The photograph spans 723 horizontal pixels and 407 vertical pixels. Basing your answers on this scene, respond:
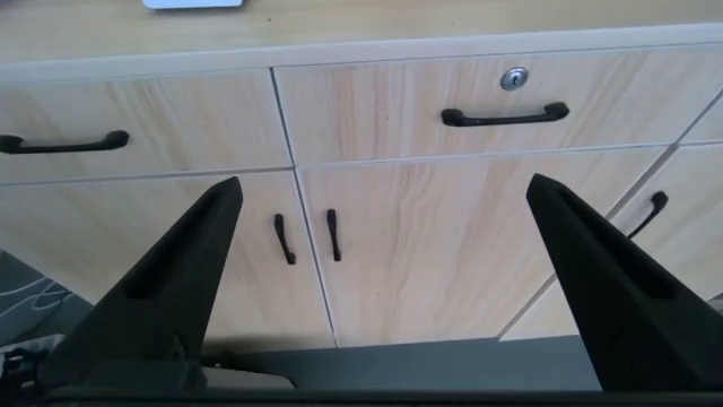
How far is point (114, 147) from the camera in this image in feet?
1.218

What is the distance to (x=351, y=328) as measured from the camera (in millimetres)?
957

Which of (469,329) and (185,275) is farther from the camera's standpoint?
(469,329)

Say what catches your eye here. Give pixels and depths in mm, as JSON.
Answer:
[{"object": "cabinet doors", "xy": [451, 249], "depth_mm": 647}]

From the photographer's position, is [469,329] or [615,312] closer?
[615,312]

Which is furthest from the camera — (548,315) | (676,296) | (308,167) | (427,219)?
(548,315)

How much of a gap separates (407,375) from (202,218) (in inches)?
42.70

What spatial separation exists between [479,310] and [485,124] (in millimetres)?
661

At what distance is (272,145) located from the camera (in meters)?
0.404

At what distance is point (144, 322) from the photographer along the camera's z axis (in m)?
0.069

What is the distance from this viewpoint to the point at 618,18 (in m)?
0.341

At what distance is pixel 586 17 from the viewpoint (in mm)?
342

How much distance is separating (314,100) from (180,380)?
327 millimetres

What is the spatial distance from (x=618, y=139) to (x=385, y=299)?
525 millimetres

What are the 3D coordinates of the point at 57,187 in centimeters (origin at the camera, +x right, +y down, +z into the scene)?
(-35.5, -1.8, 43.0)

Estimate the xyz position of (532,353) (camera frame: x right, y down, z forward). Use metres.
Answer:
(0.502, 0.440, 1.075)

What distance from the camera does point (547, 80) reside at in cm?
37.2

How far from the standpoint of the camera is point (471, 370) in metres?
1.053
